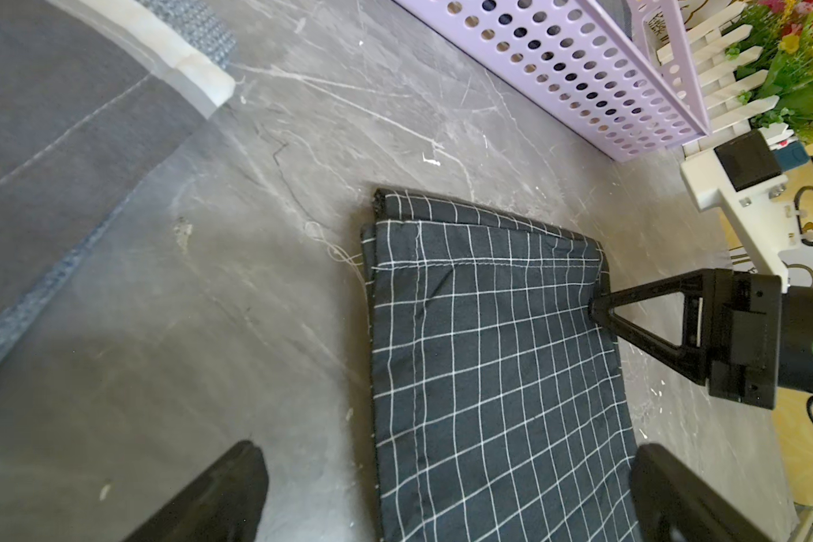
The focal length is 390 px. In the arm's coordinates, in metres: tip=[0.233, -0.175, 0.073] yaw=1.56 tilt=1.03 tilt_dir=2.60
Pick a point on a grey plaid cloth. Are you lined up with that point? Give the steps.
Grey plaid cloth: pixel (502, 422)
Where the gripper would land if lowered straight down: (320, 443)
Offset right in the picture ≈ 0.097 m
Offset up in the picture ≈ 0.004 m
Picture right, in the arm's axes = (cos(yaw), sin(yaw)) = (cos(1.56), sin(1.56)) = (0.011, 1.000)
Picture up, in the arm's axes = (-sin(yaw), cos(yaw)) = (-1.000, 0.011)
Move = offset right × picture right + offset up × picture up = 0.097 × (0.011, 1.000) + 0.004 × (-1.000, 0.011) = (-0.003, 0.097) m
Goal = tip + move = (0.233, -0.175) + (-0.003, 0.097) = (0.230, -0.078) m
Distance to move = √((-0.003)² + 0.097²) = 0.097 m
Lined up (within 0.02 m)? 0.097 ≥ 0.02, so no
